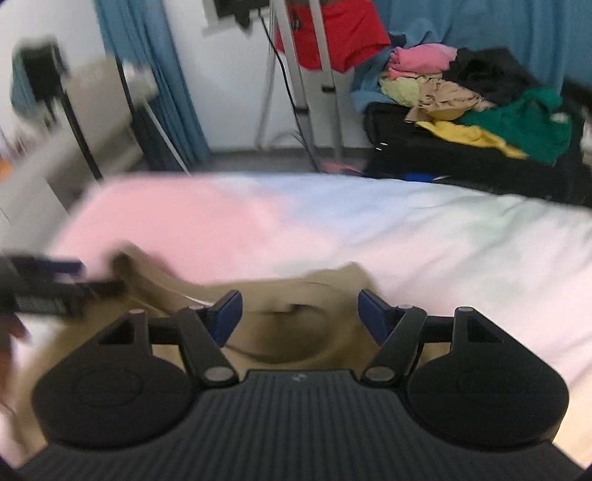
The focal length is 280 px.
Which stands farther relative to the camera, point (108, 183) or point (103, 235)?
point (108, 183)

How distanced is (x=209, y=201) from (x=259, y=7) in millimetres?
1293

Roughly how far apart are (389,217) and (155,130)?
62.94 inches

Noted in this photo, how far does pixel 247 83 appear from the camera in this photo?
4.386 feet

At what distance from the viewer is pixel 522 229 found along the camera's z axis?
21.4cm

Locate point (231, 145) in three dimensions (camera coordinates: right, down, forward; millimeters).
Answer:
(-456, -563, 1695)

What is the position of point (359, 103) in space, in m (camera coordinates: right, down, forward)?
(0.219, -0.482, 0.943)

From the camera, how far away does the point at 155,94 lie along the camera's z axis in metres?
1.355

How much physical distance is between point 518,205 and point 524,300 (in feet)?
0.409

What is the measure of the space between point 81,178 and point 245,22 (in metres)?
1.133

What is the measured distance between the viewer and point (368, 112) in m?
0.856

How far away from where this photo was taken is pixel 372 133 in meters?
0.820

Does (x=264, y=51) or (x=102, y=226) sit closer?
(x=102, y=226)

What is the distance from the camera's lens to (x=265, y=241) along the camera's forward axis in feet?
0.857

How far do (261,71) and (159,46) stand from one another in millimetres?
689

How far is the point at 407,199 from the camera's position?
0.881 feet

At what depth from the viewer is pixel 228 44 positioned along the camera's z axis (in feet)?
3.916

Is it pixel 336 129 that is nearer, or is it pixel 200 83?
pixel 336 129

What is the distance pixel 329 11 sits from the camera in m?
0.669

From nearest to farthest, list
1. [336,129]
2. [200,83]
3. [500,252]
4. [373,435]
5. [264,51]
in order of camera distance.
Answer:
[373,435] < [500,252] < [336,129] < [264,51] < [200,83]

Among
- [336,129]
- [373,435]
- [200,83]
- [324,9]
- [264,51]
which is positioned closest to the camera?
[373,435]

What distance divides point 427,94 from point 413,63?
163mm

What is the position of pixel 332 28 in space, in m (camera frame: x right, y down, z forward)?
(0.103, -0.660, 0.710)
